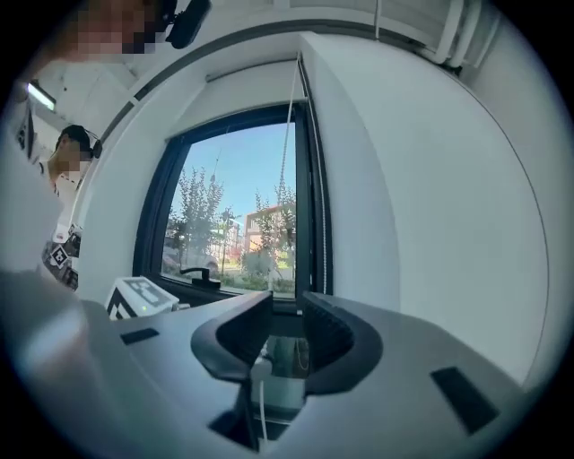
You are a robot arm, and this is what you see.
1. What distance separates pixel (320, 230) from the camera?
31 centimetres
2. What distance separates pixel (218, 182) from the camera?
48 centimetres
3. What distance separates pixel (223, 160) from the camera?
50 centimetres
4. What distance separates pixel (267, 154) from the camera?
47 centimetres
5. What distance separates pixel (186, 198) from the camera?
50 centimetres
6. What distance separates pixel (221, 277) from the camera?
41 centimetres
